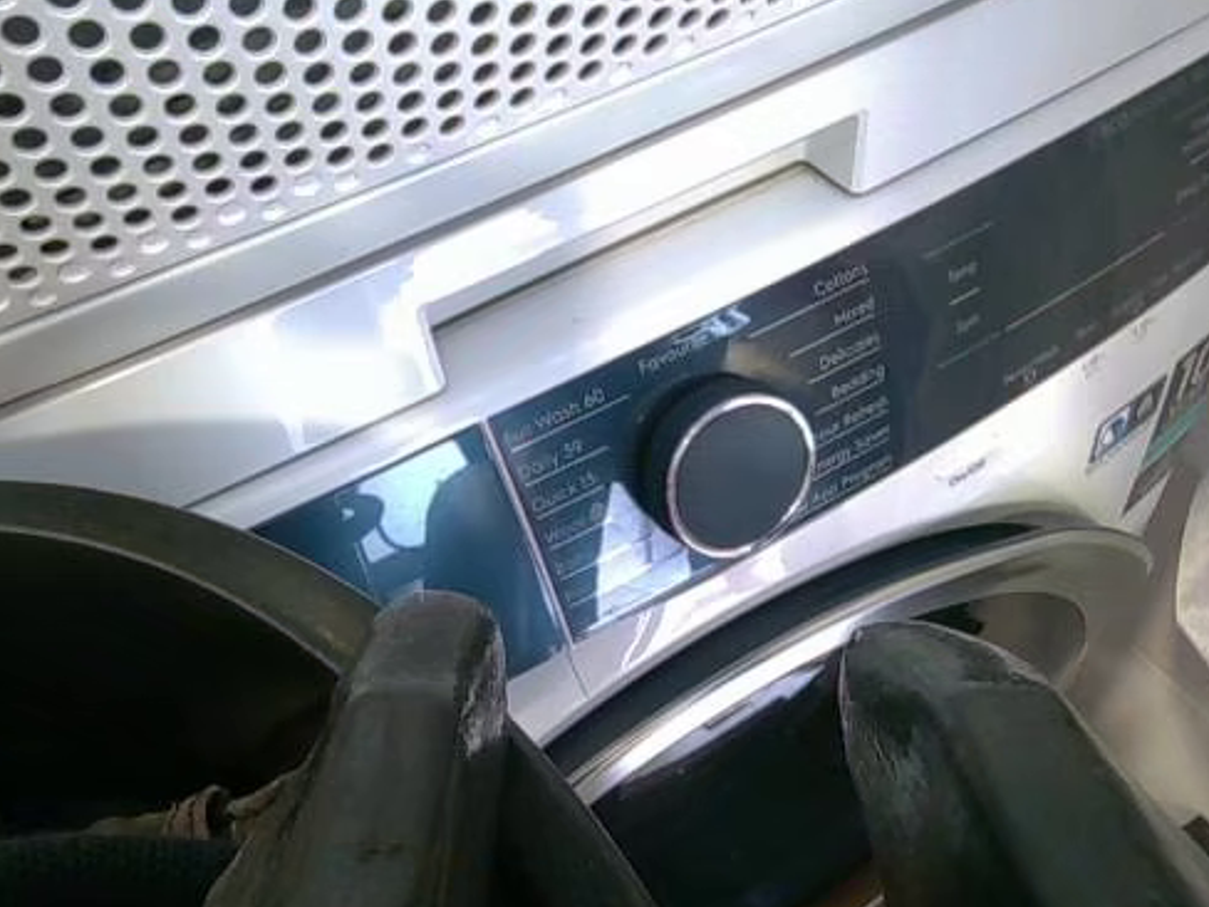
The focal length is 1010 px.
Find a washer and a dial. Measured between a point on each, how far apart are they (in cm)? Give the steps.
Washer: at (846, 350), depth: about 31.1 cm
Dial: at (729, 452), depth: about 29.2 cm
Gap across the image: about 5.1 cm
Depth gap = 31.1 - 29.2 = 1.9 cm
Total distance = sqrt(gap across the image^2 + depth gap^2) = sqrt(5.1^2 + 1.9^2) = 5.4 cm
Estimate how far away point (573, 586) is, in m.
0.312
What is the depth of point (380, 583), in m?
0.283
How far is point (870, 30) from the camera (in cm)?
24.6
